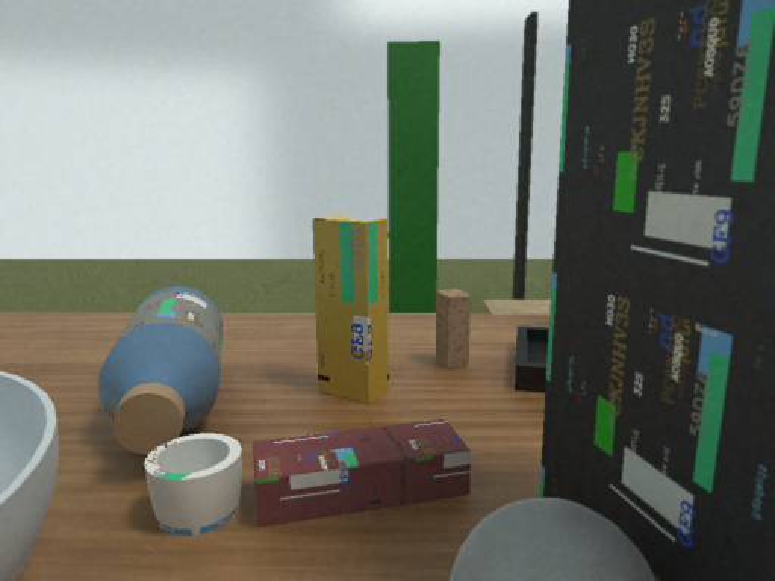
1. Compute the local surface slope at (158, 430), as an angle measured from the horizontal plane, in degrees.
90
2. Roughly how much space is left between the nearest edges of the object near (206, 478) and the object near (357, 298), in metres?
0.110
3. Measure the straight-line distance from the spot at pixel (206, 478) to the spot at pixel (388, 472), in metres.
0.074
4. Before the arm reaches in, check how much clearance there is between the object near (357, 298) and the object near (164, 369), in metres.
0.059
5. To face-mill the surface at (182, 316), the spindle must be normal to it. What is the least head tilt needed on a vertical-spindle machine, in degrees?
21
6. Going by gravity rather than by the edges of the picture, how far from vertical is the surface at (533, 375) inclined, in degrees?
0
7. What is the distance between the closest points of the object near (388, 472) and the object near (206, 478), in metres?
0.005
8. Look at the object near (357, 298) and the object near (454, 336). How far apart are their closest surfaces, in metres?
0.059
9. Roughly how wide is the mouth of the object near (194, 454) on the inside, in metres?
0.029
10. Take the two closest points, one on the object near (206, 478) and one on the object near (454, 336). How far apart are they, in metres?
0.191
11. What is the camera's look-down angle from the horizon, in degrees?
13
